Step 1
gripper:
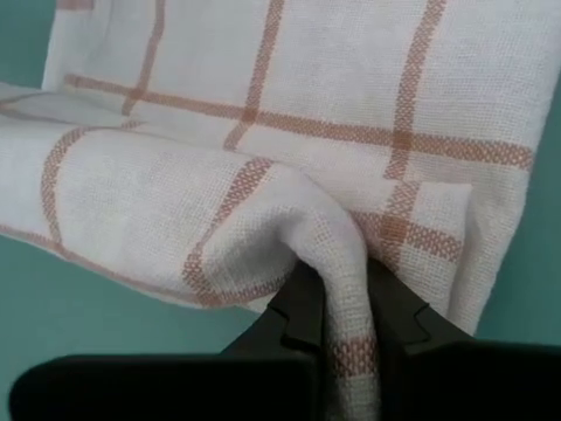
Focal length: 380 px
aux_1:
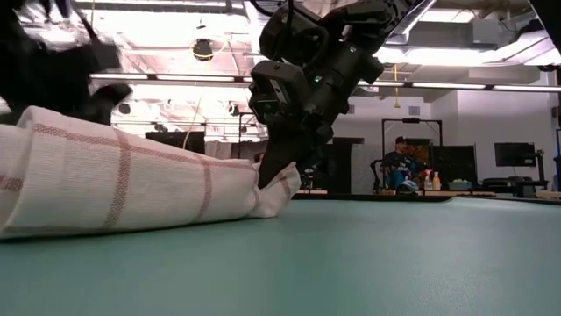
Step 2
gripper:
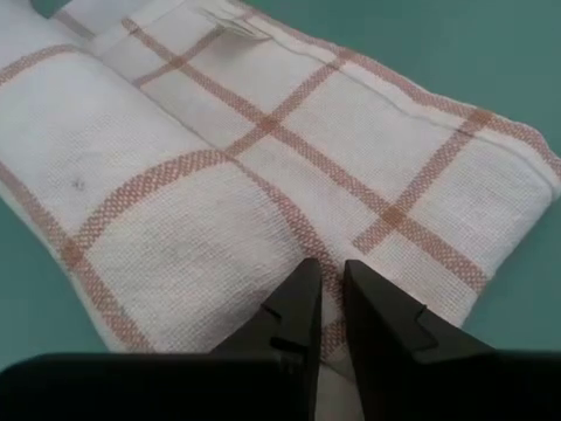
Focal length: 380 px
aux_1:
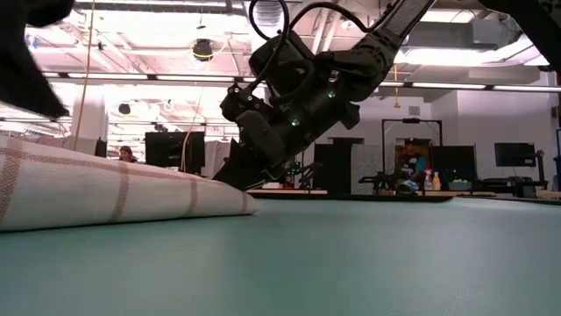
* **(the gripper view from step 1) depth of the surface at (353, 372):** 3.0 in
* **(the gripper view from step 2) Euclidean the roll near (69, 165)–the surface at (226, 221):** 2.2 in
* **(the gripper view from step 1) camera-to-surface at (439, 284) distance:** 4.0 in
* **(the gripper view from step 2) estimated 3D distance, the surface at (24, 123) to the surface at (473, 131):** 6.1 in
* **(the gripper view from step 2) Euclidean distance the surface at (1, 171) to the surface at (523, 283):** 6.9 in
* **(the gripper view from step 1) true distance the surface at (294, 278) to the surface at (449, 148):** 2.7 in
